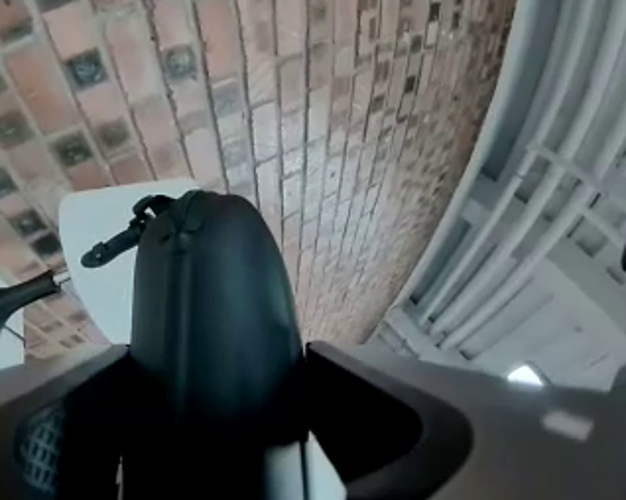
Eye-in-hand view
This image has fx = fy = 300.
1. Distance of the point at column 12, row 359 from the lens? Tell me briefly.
From the lens, the point at column 12, row 359 is about 0.291 m away.
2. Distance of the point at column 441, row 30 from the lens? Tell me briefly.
From the lens, the point at column 441, row 30 is about 0.633 m away.
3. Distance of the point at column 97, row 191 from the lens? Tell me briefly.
From the lens, the point at column 97, row 191 is about 0.280 m away.
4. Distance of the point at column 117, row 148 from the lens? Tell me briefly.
From the lens, the point at column 117, row 148 is about 0.333 m away.
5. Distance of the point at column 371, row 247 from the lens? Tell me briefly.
From the lens, the point at column 371, row 247 is about 1.228 m away.
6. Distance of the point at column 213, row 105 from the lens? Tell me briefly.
From the lens, the point at column 213, row 105 is about 0.391 m away.
